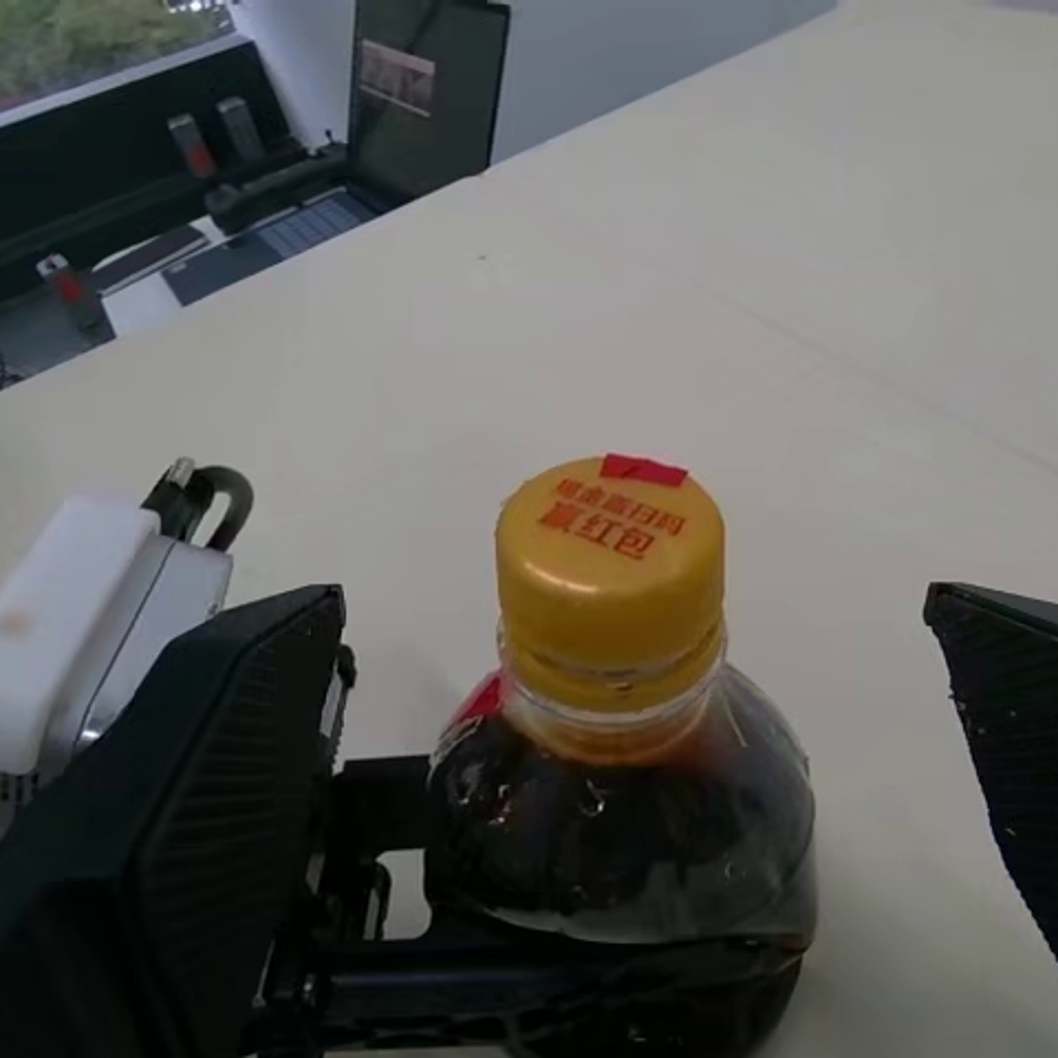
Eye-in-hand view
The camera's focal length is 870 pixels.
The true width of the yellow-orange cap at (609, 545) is 2.6 cm.
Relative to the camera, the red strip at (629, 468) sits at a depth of 11.0 cm.
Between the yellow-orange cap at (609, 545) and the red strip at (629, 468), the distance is 1.4 cm.
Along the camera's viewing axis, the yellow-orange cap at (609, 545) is 9.9 cm out.
